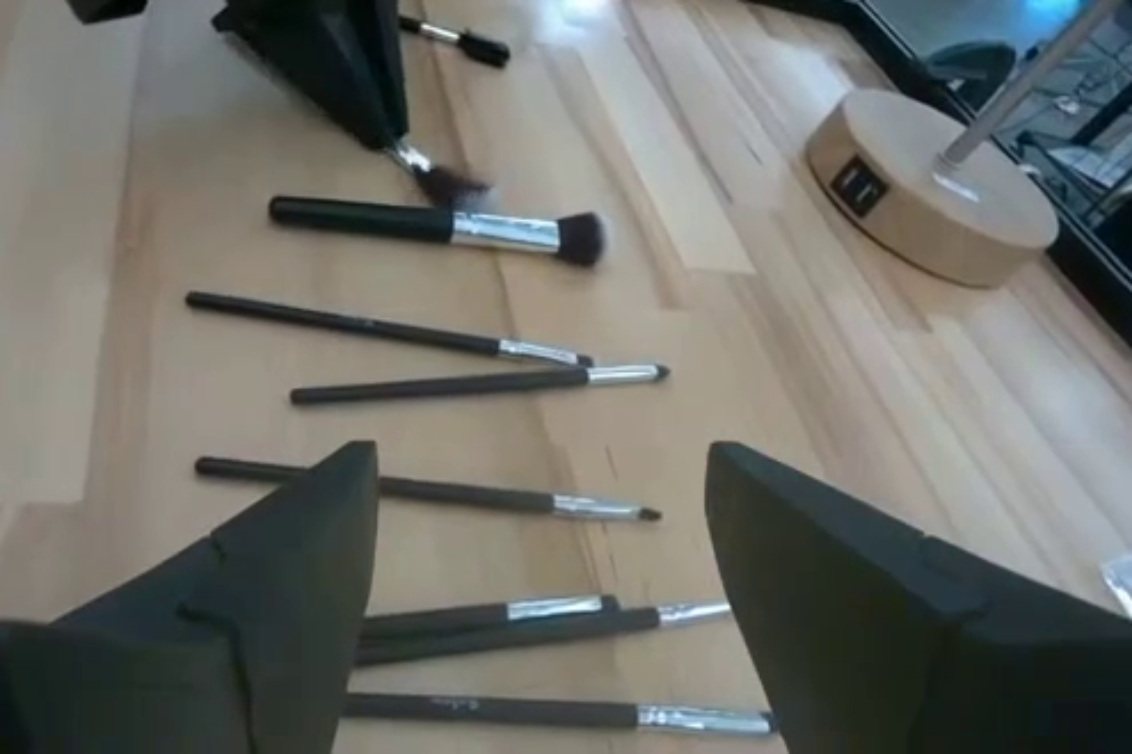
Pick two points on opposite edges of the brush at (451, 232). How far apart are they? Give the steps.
Actual size ≈ 13.5 cm
Endpoints: (276, 222), (607, 241)
Size in pixels = √((607 − 276)² + (241 − 222)²) = 332 px
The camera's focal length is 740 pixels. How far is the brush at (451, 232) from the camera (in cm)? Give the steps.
Depth = focal length × actual size / size in pixels = 740 × 13.5 / 332 = 30.1 cm
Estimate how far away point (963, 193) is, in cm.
40.3
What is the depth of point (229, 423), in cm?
21.8
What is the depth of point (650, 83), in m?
0.438
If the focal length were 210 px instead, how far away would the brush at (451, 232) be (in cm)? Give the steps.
Depth = focal length × actual size / size in pixels = 210 × 13.5 / 332 = 8.5 cm
